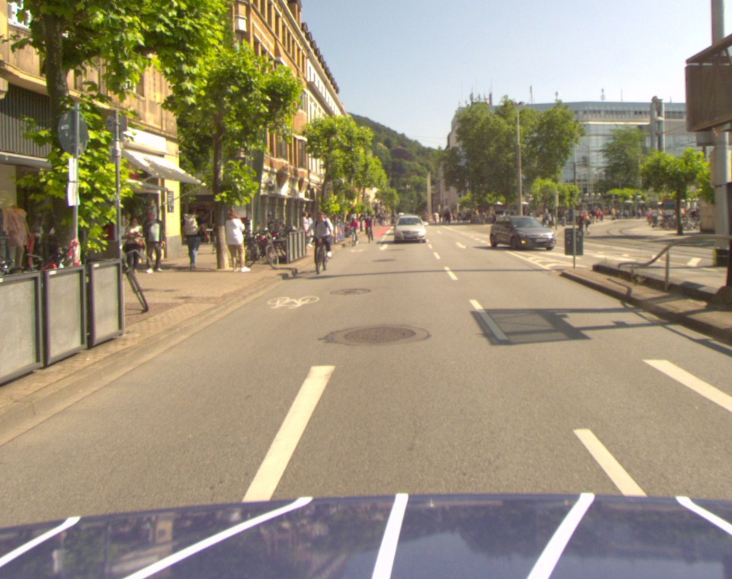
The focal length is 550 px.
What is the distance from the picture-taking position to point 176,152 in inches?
769

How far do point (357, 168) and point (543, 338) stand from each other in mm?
31824

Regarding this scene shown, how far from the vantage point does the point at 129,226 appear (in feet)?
55.5

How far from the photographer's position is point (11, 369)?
535 centimetres

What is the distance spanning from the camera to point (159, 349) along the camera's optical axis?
730 centimetres

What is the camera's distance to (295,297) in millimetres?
11672

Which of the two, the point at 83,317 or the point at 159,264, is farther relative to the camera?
the point at 159,264

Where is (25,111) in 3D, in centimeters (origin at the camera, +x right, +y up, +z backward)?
(-717, 382, -1183)

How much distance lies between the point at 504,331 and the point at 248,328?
4.06 metres

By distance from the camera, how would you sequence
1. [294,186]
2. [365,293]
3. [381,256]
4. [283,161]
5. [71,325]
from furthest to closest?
1. [294,186]
2. [283,161]
3. [381,256]
4. [365,293]
5. [71,325]

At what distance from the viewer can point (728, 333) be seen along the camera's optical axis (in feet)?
25.4

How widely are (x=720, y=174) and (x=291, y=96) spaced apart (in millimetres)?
12227

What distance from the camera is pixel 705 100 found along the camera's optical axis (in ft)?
26.7

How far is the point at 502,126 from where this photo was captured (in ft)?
231

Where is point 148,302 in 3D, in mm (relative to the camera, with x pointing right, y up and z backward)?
(-4034, -199, -10792)

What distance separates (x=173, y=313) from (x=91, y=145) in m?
3.05

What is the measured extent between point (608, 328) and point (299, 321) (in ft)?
17.1

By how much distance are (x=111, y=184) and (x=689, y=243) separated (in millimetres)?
37810

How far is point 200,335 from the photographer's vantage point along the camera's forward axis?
8.50m

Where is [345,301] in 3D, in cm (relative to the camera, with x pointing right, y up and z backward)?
(-34, -20, -1099)

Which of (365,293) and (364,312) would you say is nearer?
(364,312)

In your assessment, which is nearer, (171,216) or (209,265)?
(209,265)

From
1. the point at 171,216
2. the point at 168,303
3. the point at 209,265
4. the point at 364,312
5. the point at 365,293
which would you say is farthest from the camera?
the point at 171,216
